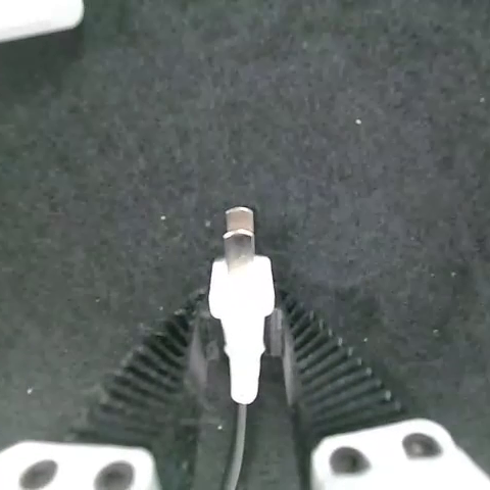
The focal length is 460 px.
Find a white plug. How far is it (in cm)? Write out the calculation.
Location: (251, 273)
Edges: (241, 207), (241, 403)
Apparent span = 403 - 207 = 196 px
Actual span ~ 4.9 cm
Distance = focal length * actual span / apparent span = 460 * 4.9 / 196 = 11.5 cm
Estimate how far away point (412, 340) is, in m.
0.126
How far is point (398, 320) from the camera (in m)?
0.124
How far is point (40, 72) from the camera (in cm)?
9.5
